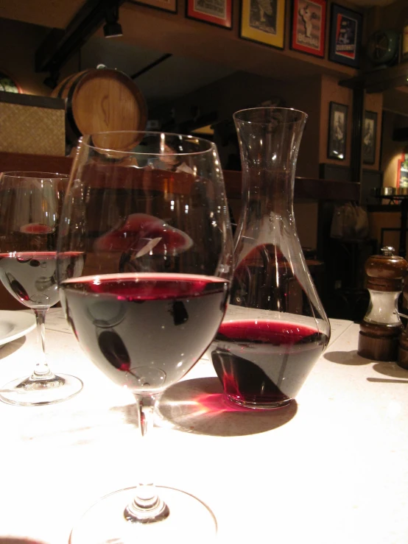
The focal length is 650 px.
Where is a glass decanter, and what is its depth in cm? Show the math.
Pixel: (269, 273)
Edge pixels: (267, 408), (272, 107)
Span in pixels = √((272 - 267)² + (408 - 107)²) = 301 px
True span ≈ 27.0 cm
Depth = focal length × true span / span in pixels = 650 × 27.0 / 301 = 58.3 cm
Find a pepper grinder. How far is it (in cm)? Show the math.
Pixel: (382, 307)
Edge pixels: (378, 360), (388, 246)
Span in pixels = √((388 - 378)² + (360 - 246)²) = 114 px
True span ≈ 12.6 cm
Depth = focal length × true span / span in pixels = 650 × 12.6 / 114 = 71.8 cm
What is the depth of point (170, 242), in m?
0.44
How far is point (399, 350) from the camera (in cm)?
70.5
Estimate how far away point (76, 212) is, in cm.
44.3
